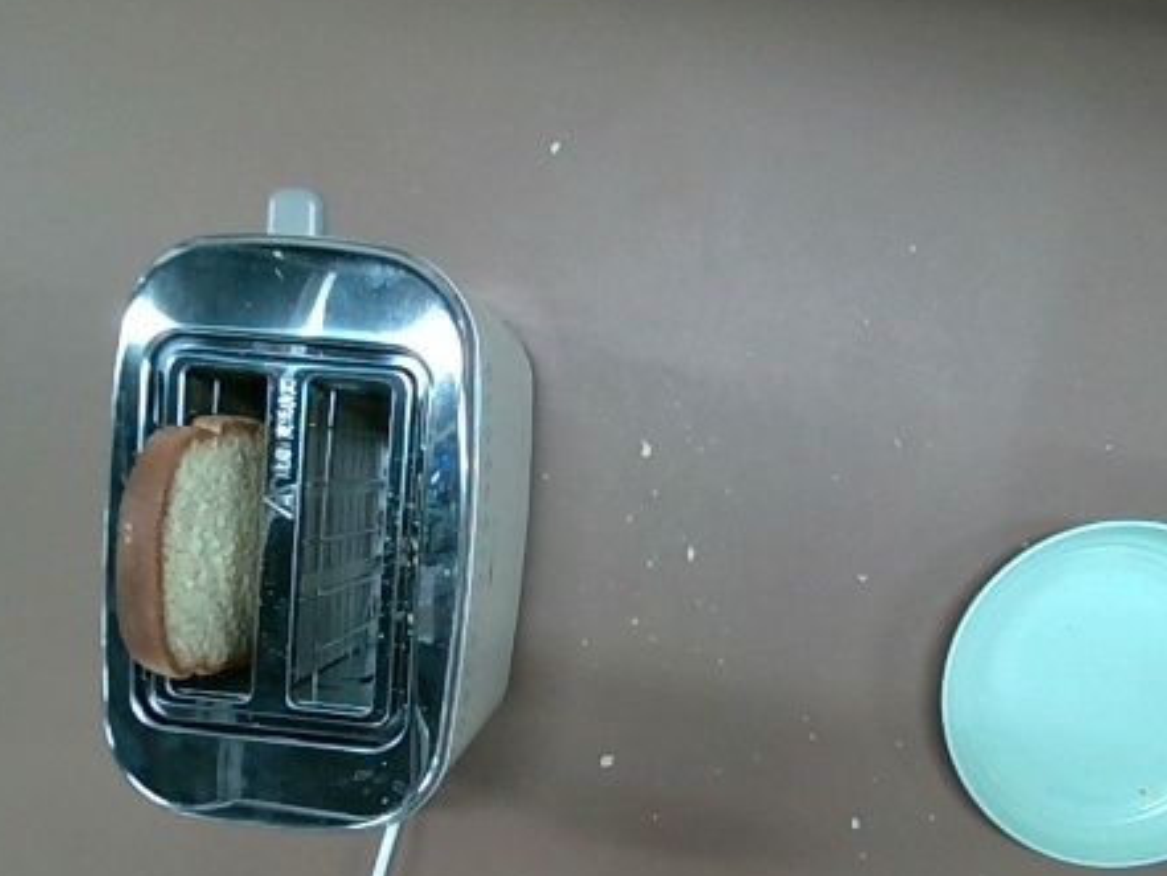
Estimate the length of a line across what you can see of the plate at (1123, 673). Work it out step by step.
True span ~ 19.9 cm
Edges: (1120, 522), (1120, 866)
Span in the image = 866 - 522 = 344 px
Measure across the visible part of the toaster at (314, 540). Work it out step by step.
True span ~ 24.1 cm
Edges: (296, 824), (334, 243)
Span in the image = sqrt((334 - 296)**2 + (824 - 243)**2) = 582 px
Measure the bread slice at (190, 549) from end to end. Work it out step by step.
True span ~ 9.9 cm
Edges: (190, 424), (190, 673)
Span in the image = 673 - 424 = 249 px
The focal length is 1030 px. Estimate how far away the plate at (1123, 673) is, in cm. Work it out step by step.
Depth = focal length * true span / span in the image = 1030 * 19.9 / 344 = 59.6 cm
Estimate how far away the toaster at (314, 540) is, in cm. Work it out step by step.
Depth = focal length * true span / span in the image = 1030 * 24.1 / 582 = 42.7 cm
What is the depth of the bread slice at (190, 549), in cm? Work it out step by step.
Depth = focal length * true span / span in the image = 1030 * 9.9 / 249 = 41.0 cm
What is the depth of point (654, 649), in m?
0.61
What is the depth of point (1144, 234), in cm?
57.1
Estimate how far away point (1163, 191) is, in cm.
56.9
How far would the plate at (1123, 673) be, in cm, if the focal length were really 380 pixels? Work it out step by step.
Depth = focal length * true span / span in the image = 380 * 19.9 / 344 = 22.0 cm
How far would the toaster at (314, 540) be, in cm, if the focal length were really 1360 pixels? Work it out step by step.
Depth = focal length * true span / span in the image = 1360 * 24.1 / 582 = 56.3 cm
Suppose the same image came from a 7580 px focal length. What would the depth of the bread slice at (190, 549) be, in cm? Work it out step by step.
Depth = focal length * true span / span in the image = 7580 * 9.9 / 249 = 301.4 cm
